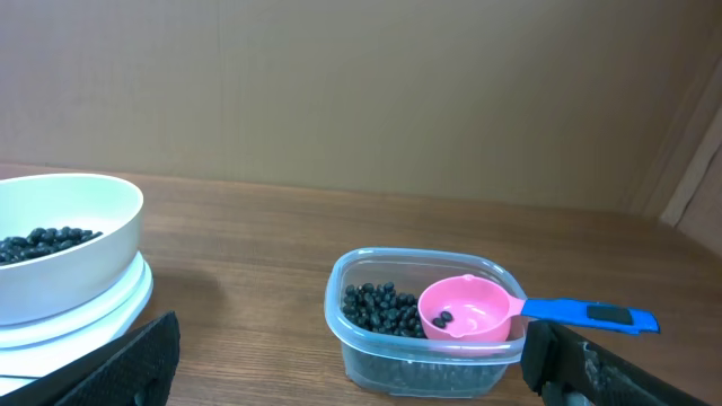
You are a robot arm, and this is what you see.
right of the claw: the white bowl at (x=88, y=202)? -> no
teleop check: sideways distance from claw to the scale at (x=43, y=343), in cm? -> left 23.7
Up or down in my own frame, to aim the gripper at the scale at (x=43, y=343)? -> down
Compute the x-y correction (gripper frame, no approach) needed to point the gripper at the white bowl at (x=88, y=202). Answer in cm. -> left 27.5 / down 8.2
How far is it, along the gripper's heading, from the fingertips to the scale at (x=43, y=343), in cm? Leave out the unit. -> 13.0
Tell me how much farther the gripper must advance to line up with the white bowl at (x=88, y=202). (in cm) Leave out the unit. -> 26.1
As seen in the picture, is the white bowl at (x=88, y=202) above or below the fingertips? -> above
